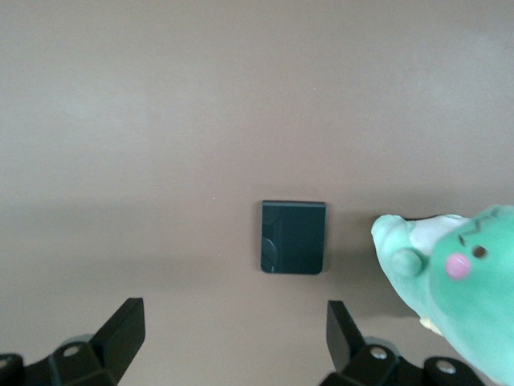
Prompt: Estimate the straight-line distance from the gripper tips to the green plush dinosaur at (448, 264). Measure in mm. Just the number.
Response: 159

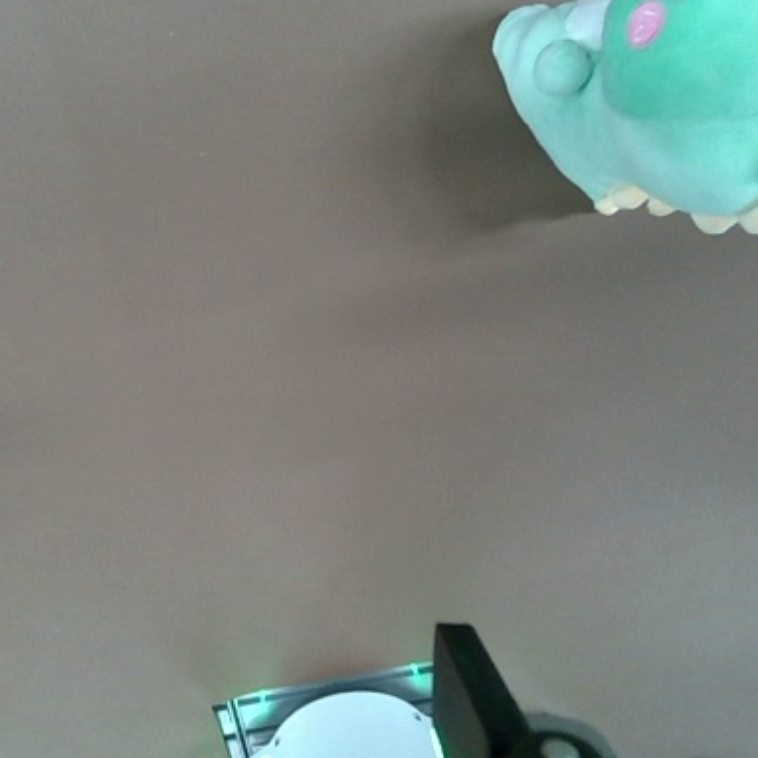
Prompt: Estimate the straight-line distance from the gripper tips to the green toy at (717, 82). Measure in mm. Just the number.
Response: 286

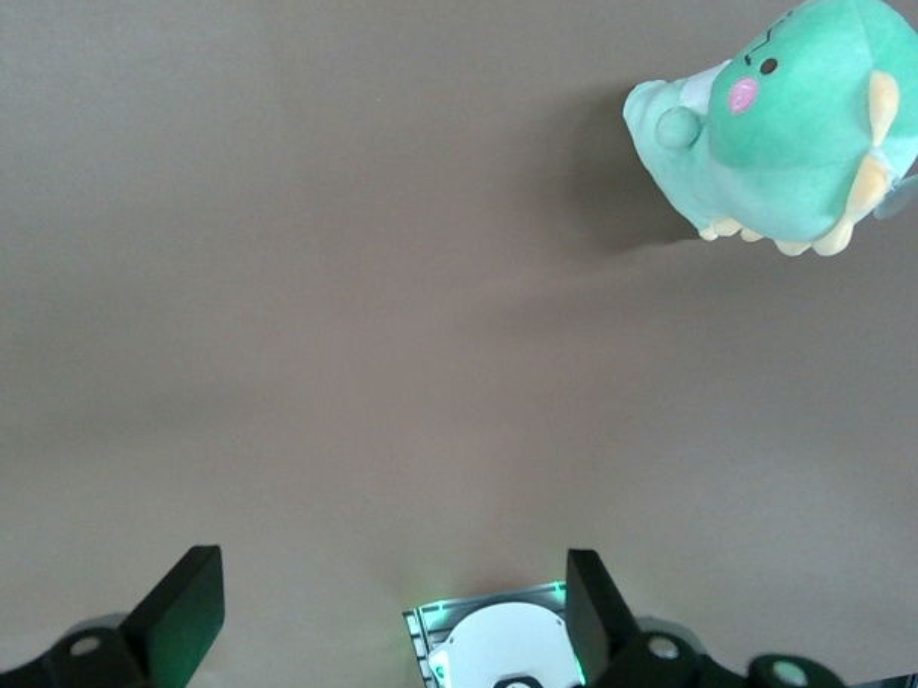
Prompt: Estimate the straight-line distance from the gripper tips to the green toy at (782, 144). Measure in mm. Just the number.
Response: 289

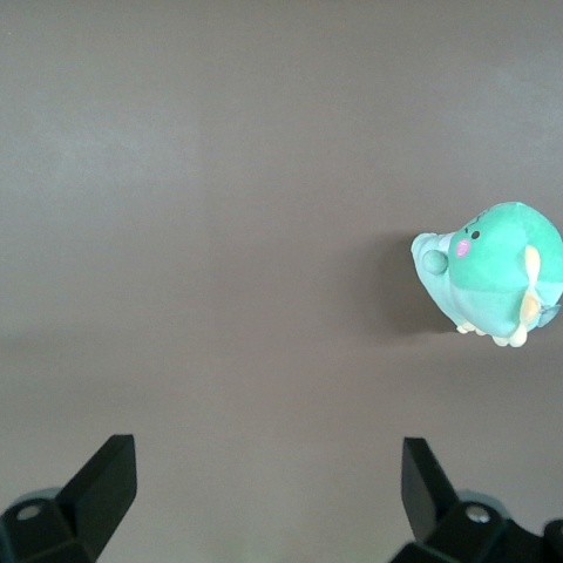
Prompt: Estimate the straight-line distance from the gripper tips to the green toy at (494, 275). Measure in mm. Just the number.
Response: 304

